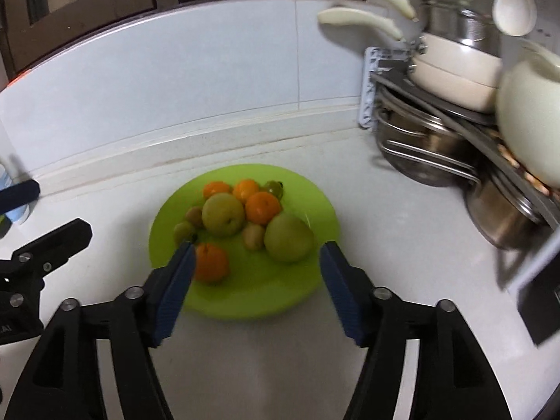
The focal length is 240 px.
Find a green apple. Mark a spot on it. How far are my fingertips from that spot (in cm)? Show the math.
Where the fingertips would meet: pixel (260, 246), depth ~ 12.9 cm
Green apple: pixel (288, 240), depth ~ 22.4 cm
Ahead = object depth - fingertip depth = 22.4 - 12.9 = 9.5 cm
Right of the fingertips ~ 2.8 cm
Down from the fingertips ~ 2.1 cm
Total distance = sqrt(ahead**2 + right**2 + down**2) = sqrt(9.5**2 + 2.8**2 + 2.1**2) = 10.1 cm
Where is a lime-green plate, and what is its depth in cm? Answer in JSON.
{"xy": [259, 286], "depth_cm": 22.3}
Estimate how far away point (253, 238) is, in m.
0.249
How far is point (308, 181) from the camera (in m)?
0.316
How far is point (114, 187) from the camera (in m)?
0.375
